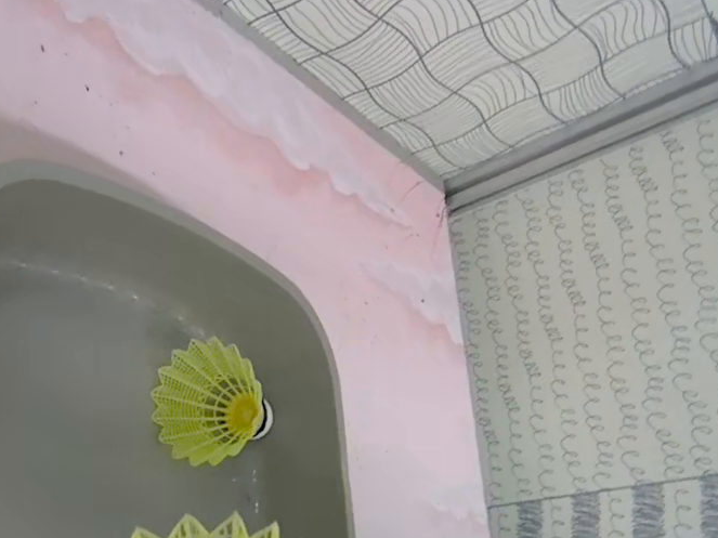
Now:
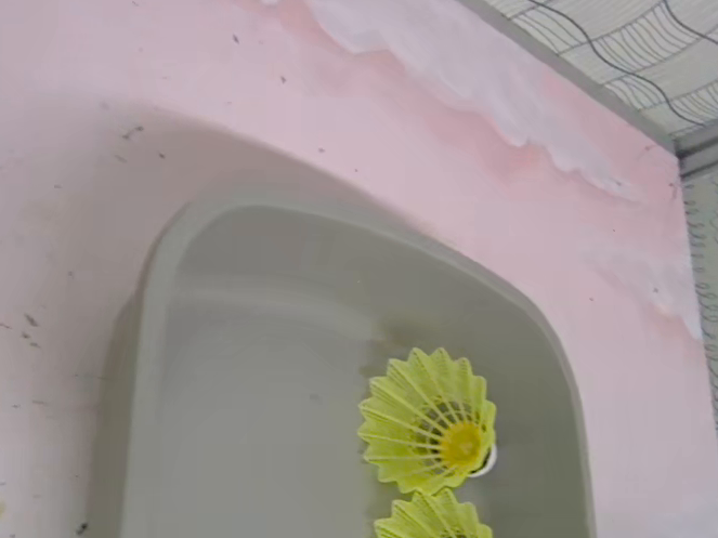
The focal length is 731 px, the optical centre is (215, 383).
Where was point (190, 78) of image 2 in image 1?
out of view
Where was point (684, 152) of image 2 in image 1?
[452, 190]
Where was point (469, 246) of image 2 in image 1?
[257, 248]
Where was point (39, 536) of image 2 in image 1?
out of view
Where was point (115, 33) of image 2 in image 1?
out of view
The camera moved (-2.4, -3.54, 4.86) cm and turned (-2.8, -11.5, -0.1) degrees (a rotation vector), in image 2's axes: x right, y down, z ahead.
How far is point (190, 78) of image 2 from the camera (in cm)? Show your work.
In image 1: out of view, so can't triangulate
Depth ≈ 33.2 cm
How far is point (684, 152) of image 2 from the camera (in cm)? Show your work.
In image 1: (452, 190)
Lens distortion: small, but non-square pixels can throw off triangulation
Depth ≈ 71.7 cm
